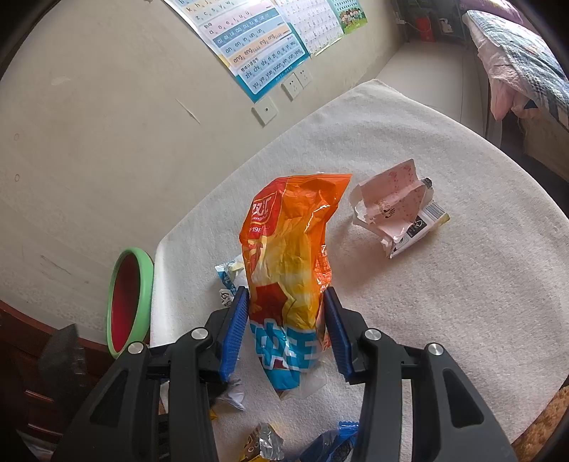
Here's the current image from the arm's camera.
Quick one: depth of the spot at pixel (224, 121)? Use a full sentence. Relative to the camera, the spot at pixel (224, 121) sits at a depth of 592 millimetres.
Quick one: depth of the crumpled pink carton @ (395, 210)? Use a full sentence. Relative to the camera, the crumpled pink carton @ (395, 210) sits at a depth of 170 millimetres.
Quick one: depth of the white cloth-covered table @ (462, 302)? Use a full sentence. Relative to the camera, the white cloth-covered table @ (462, 302) sits at a depth of 134 millimetres.
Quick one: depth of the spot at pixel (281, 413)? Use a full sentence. Relative to the camera, the spot at pixel (281, 413) sits at a depth of 163 millimetres.
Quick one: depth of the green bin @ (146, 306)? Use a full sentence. Relative to the camera, the green bin @ (146, 306) sits at a depth of 300 millimetres.
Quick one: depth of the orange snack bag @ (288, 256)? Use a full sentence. Relative to the camera, the orange snack bag @ (288, 256) sits at a depth of 100 millimetres.
